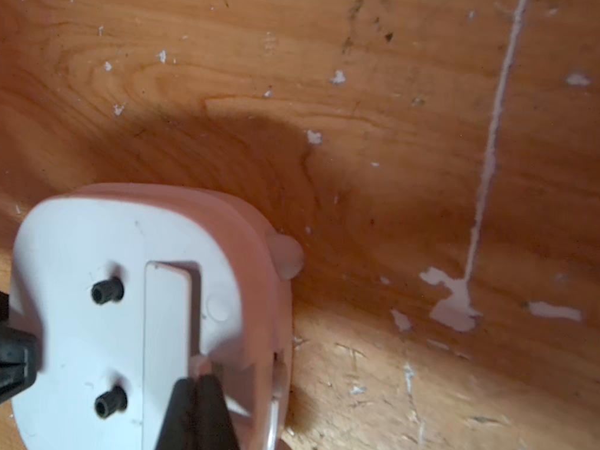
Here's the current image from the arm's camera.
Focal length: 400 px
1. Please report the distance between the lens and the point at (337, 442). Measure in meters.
0.139
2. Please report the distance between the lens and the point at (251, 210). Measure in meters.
0.131
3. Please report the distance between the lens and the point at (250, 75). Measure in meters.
0.132
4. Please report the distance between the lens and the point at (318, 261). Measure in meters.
0.134
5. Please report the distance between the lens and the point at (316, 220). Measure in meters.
0.132
